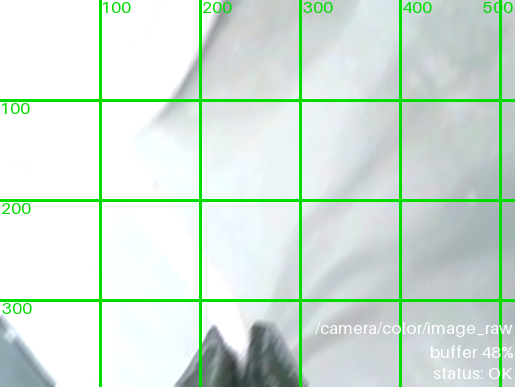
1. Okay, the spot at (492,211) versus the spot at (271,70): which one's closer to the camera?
spot at (492,211)
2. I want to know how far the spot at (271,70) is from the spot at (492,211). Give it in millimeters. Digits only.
72
